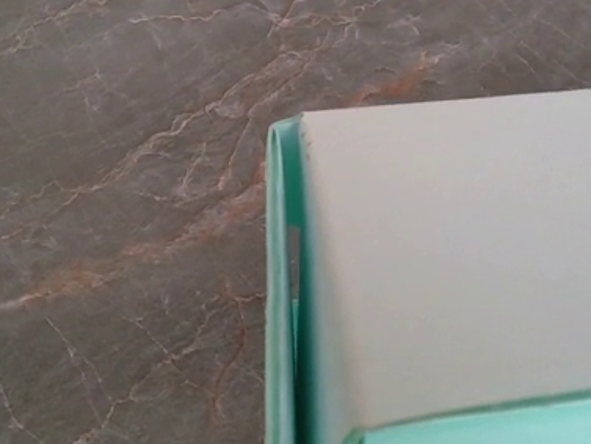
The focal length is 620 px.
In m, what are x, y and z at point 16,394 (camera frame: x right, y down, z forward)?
(-0.081, 0.050, 0.177)

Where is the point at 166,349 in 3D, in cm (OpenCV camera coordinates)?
(-3.9, 3.9, 18.6)

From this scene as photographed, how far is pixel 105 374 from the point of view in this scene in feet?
0.596

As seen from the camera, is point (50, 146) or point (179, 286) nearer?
point (179, 286)

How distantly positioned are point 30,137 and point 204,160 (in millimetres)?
61

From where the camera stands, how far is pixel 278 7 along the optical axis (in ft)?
0.829

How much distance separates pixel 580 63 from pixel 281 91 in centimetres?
12.2

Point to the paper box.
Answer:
(565, 273)

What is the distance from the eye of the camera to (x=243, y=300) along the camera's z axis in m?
0.195

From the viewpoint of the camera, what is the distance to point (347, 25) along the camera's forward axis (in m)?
0.250

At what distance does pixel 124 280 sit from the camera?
19.6cm

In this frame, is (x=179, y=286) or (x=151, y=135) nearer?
(x=179, y=286)

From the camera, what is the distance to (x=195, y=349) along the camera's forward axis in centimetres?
18.7

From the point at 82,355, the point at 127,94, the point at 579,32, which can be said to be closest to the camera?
the point at 82,355

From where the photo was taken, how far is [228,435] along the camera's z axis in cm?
17.5

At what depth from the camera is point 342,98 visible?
0.234 m

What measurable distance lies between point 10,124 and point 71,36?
44mm
